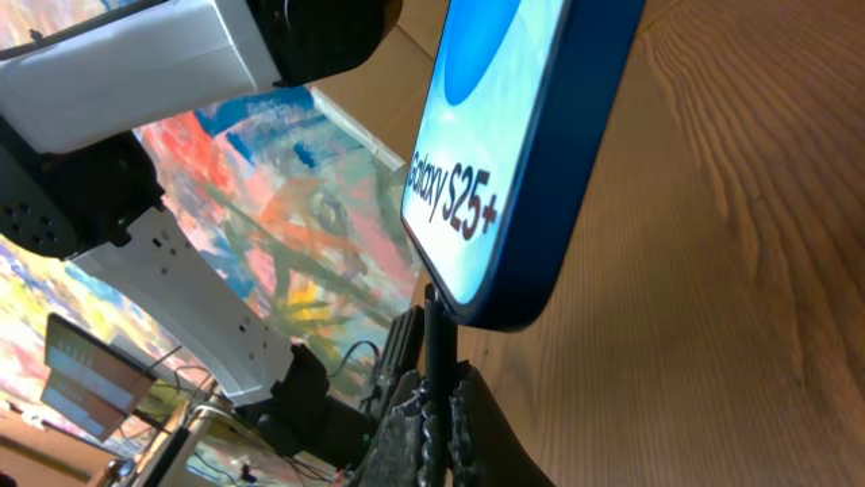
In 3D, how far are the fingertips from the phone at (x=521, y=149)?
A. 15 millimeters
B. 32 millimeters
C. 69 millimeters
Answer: C. 69 millimeters
